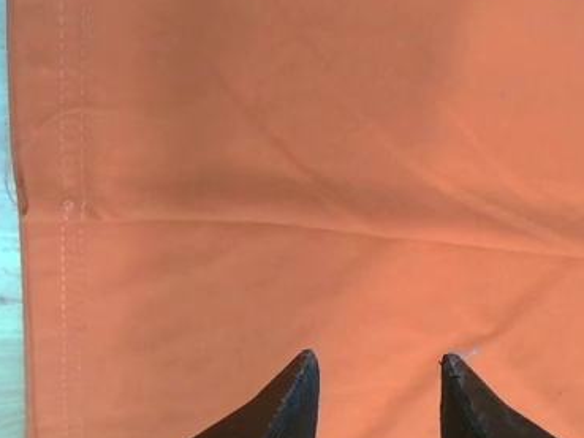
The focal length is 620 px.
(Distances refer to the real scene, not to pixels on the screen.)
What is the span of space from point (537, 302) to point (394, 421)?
0.094 metres

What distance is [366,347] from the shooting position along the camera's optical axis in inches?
11.03

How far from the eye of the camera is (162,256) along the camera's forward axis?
244 mm

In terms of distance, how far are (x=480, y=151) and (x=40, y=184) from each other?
16.7cm

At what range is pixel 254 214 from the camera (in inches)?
9.64

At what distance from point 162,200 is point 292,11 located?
0.081 meters

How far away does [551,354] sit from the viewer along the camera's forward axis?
30.8cm

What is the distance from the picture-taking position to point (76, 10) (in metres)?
0.209

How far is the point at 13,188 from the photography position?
0.224m

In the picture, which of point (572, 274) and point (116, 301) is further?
point (572, 274)

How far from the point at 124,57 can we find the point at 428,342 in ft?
0.580

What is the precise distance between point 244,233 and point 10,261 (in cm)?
8.3

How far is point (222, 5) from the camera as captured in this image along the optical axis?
21.6 cm

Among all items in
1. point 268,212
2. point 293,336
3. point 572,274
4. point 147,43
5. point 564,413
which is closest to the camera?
point 147,43

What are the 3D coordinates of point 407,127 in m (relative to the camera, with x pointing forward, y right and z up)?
(0.244, 0.046, 0.036)

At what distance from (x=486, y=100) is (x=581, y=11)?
51mm

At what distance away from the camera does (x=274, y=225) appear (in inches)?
9.79

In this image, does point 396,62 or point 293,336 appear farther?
point 293,336

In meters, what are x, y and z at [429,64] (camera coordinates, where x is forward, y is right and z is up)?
(0.237, 0.053, 0.059)

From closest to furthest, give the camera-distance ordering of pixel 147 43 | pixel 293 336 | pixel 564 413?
1. pixel 147 43
2. pixel 293 336
3. pixel 564 413

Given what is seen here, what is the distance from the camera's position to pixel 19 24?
0.679 feet

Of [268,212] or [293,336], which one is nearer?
[268,212]

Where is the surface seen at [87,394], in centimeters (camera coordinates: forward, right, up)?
(26.0, -8.3, -7.2)
